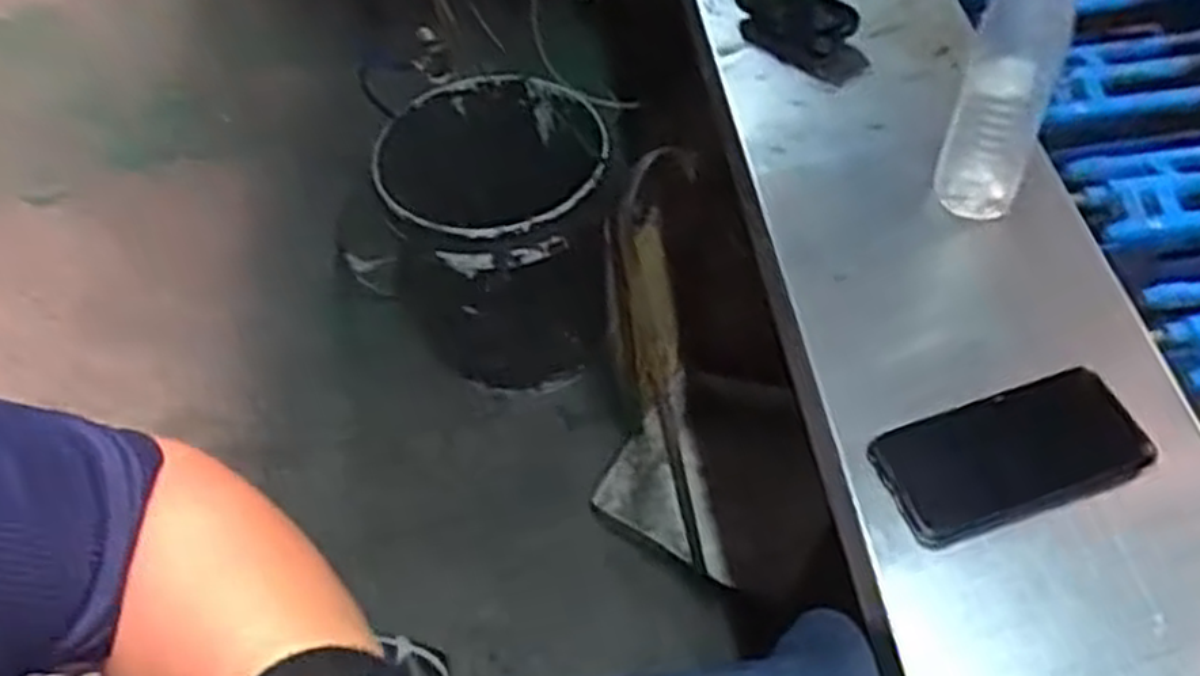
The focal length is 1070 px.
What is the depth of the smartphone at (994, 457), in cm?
65.7
